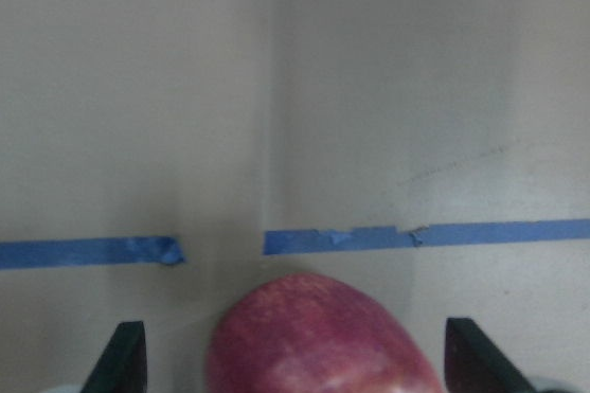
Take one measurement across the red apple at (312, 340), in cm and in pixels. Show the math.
Actual span ≈ 7.0 cm
Edge pixels: (212, 340), (411, 340)
Apparent span = 411 - 212 = 199 px
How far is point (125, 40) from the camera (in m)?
0.169
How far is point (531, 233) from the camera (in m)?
0.226
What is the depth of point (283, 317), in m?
0.163
